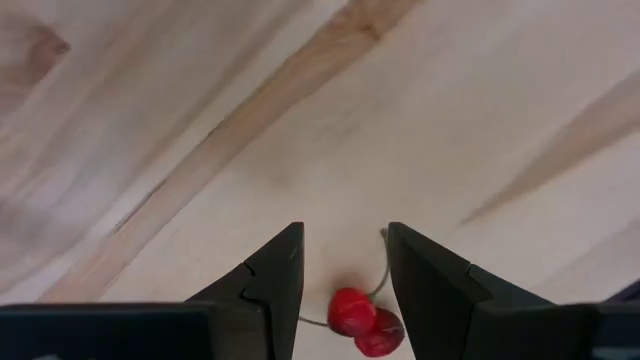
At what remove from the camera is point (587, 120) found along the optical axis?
0.135 metres

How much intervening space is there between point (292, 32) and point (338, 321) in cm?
11.7

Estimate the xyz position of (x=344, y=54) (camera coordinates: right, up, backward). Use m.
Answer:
(0.007, 0.043, -0.108)

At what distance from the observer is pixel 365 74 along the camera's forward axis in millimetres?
112

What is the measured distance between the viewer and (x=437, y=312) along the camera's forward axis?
0.236 ft

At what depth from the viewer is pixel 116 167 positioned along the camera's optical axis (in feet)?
0.372

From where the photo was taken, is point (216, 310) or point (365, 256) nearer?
point (216, 310)

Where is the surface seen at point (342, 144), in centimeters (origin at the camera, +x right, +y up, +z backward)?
(0.8, 1.5, -12.3)

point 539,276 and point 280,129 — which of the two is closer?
point 280,129

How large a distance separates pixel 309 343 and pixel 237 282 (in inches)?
5.09

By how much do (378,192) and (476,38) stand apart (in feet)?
0.218

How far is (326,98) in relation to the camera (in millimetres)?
114

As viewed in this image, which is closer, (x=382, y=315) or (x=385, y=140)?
(x=385, y=140)

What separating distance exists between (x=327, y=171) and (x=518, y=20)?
0.085m

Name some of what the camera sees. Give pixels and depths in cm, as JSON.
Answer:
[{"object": "red cherries", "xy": [364, 320], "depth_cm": 14.3}]

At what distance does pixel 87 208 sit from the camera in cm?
11.9

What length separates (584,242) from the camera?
0.171 meters

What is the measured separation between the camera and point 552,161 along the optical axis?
5.59 inches
